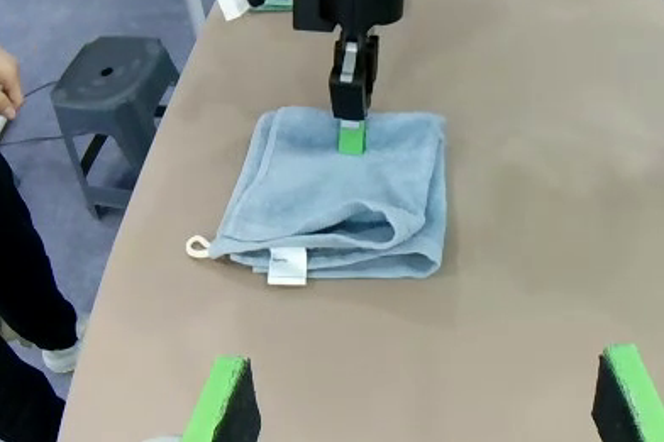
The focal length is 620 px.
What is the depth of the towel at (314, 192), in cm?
56.9
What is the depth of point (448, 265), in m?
0.51
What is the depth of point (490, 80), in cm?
64.9
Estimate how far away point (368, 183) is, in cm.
55.4
